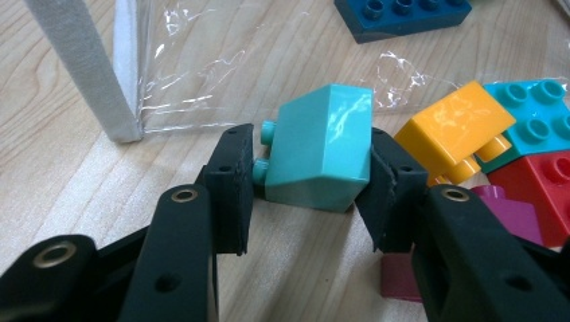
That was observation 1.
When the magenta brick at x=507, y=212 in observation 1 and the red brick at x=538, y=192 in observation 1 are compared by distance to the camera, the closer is the magenta brick.
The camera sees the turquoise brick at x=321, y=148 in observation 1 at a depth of 0.082m.
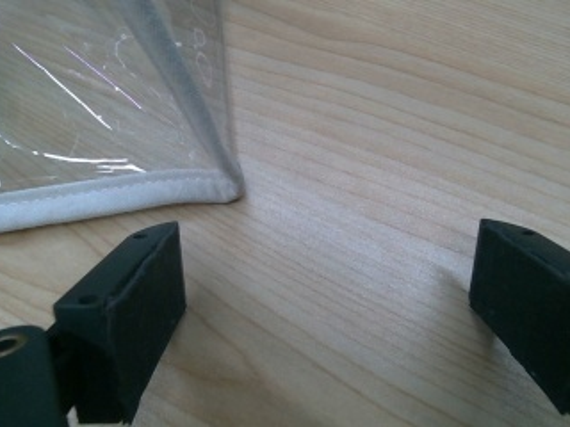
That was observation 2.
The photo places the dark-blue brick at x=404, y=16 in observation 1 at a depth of 0.143m.
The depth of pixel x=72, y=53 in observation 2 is 0.153m.
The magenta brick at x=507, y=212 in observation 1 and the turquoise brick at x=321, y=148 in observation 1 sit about 0.051m from each other.
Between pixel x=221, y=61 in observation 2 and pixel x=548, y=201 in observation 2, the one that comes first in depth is pixel x=548, y=201 in observation 2.
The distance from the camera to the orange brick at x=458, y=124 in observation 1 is 0.090m.
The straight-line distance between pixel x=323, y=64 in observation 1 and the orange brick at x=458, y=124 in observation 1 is 0.068m.
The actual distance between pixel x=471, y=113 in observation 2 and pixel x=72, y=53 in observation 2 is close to 0.153m.
